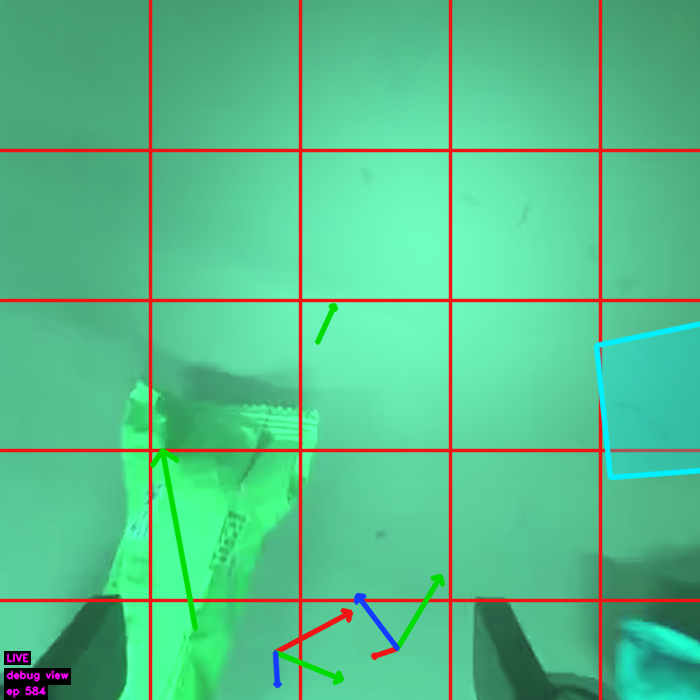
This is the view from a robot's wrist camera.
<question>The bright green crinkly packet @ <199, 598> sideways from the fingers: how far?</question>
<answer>1.2 inches to the left.</answer>
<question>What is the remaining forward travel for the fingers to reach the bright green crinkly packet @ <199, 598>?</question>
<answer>About 1.0 inches.</answer>
